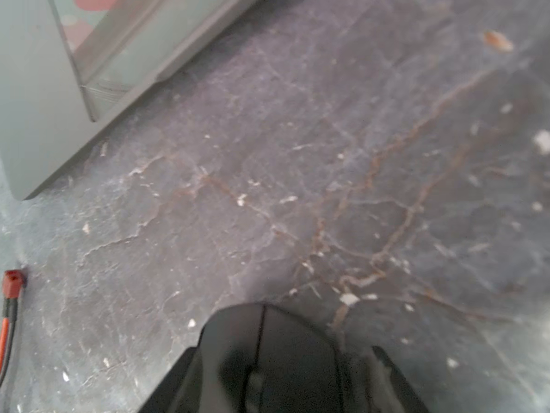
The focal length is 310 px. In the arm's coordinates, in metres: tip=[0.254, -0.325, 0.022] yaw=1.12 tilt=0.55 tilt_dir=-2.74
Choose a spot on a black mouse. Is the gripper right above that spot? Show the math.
Black mouse: pixel (262, 404)
Going straight down, the gripper lands at: (280, 366)
Offset right in the image ≈ 0.000 m
Offset up in the image ≈ -0.002 m
Image right, in the arm's axes = (cos(yaw), sin(yaw)) = (cos(1.12), sin(1.12)) = (0.436, 0.900)
Image up, in the arm's axes = (-sin(yaw), cos(yaw)) = (-0.900, 0.436)
Move = offset right × image right + offset up × image up = 0.000 × (0.436, 0.900) + (-0.002) × (-0.900, 0.436) = (0.002, -0.001) m
Target = tip + move = (0.254, -0.325) + (0.002, -0.001) = (0.256, -0.326) m
Distance to move = √(0.002² + (-0.001)²) = 0.002 m
Lined up (within 0.02 m)? 0.002 < 0.02, so yes
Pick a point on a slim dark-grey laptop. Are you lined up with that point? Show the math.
Slim dark-grey laptop: pixel (89, 5)
Going straight down, the gripper lands at: (280, 366)
Offset right in the image ≈ -0.098 m
Offset up in the image ≈ 0.122 m
Image right, in the arm's axes = (cos(yaw), sin(yaw)) = (cos(1.12), sin(1.12)) = (0.436, 0.900)
Image up, in the arm's axes = (-sin(yaw), cos(yaw)) = (-0.900, 0.436)
Move = offset right × image right + offset up × image up = -0.098 × (0.436, 0.900) + 0.122 × (-0.900, 0.436) = (-0.153, -0.035) m
Target = tip + move = (0.254, -0.325) + (-0.153, -0.035) = (0.101, -0.360) m
Distance to move = √((-0.153)² + (-0.035)²) = 0.157 m
Lined up (within 0.02 m)? 0.157 ≥ 0.02, so no
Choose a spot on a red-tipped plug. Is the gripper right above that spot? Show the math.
Red-tipped plug: pixel (12, 283)
Going straight down, the gripper lands at: (280, 366)
Offset right in the image ≈ -0.183 m
Offset up in the image ≈ -0.011 m, ignoring height (the point only appears above the landing spot because of the viewpoint)
Image right, in the arm's axes = (cos(yaw), sin(yaw)) = (cos(1.12), sin(1.12)) = (0.436, 0.900)
Image up, in the arm's axes = (-sin(yaw), cos(yaw)) = (-0.900, 0.436)
Move = offset right × image right + offset up × image up = -0.183 × (0.436, 0.900) + (-0.011) × (-0.900, 0.436) = (-0.070, -0.169) m
Target = tip + move = (0.254, -0.325) + (-0.070, -0.169) = (0.184, -0.494) m
Distance to move = √((-0.070)² + (-0.169)²) = 0.183 m
Lined up (within 0.02 m)? 0.183 ≥ 0.02, so no
